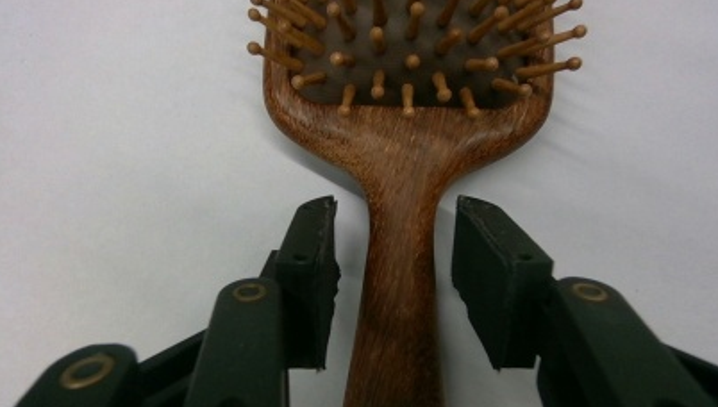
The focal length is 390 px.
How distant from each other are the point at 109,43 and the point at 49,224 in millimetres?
64

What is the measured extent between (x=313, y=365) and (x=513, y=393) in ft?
0.21

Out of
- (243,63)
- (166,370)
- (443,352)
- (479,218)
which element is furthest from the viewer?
(243,63)

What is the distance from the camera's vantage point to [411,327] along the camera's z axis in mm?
83

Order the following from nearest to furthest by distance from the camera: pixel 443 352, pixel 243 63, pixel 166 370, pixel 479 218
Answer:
1. pixel 166 370
2. pixel 479 218
3. pixel 443 352
4. pixel 243 63

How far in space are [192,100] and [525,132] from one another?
103 millimetres

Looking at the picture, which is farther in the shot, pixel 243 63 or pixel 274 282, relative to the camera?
pixel 243 63

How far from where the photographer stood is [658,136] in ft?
0.39

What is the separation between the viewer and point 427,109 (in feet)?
0.31

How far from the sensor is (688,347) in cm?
10.8

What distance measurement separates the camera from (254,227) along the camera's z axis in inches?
4.67

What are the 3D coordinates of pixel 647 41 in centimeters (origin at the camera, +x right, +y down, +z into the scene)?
(9.4, -5.3, 12.5)

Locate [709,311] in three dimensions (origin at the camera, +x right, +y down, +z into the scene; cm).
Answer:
(10.0, 3.1, 10.9)

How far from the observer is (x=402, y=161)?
9.1 cm

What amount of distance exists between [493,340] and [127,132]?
0.12 meters

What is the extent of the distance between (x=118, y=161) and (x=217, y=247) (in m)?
0.04

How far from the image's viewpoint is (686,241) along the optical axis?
11.3 centimetres

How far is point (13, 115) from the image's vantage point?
0.13m

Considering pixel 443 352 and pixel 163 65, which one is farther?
pixel 163 65

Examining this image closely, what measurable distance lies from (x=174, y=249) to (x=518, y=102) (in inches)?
4.15

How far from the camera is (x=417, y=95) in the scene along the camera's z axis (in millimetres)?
93

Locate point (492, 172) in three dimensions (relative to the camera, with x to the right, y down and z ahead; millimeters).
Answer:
(41, -10, 119)

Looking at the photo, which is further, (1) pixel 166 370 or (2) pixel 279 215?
(2) pixel 279 215
